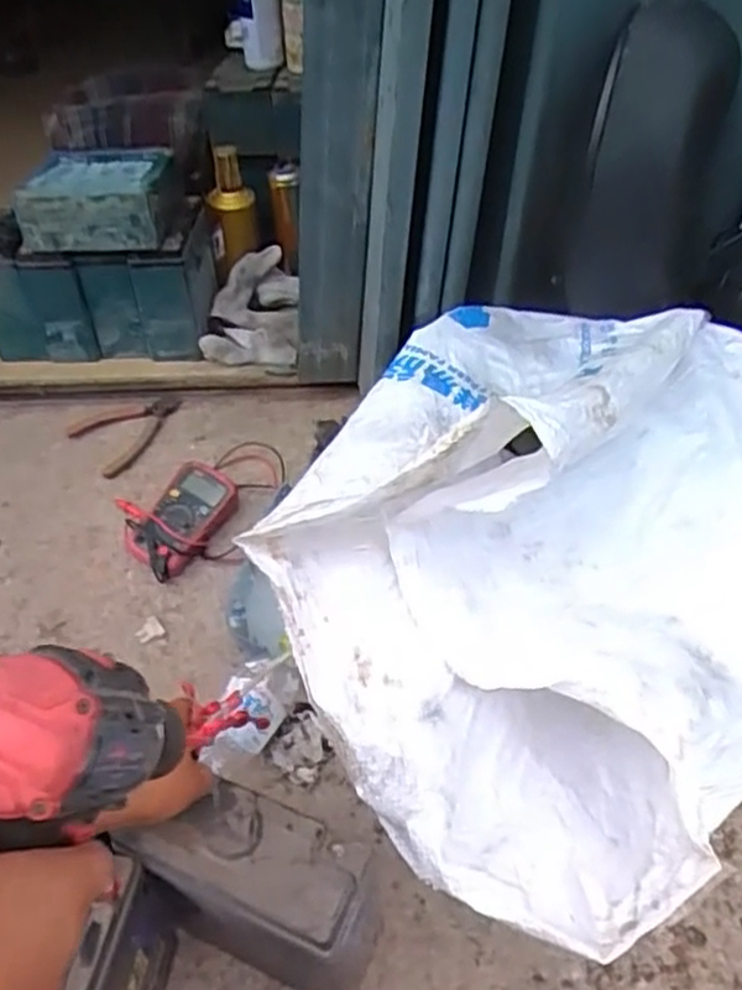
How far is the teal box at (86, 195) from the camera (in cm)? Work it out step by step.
Opposite edges: (12, 203), (180, 197)
Real span across the line of sight ~ 21.6 cm
Apparent span = sqrt((180 - 12)**2 + (203 - 197)**2) = 168 px
Focal length ~ 820 px
Depth = focal length * real span / apparent span = 820 * 21.6 / 168 = 105.4 cm
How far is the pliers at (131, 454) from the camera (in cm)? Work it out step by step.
Opposite edges: (101, 473), (180, 401)
Real span across the line of sight ~ 13.7 cm
Apparent span = sqrt((180 - 101)**2 + (473 - 401)**2) = 107 px
Depth = focal length * real span / apparent span = 820 * 13.7 / 107 = 105.0 cm
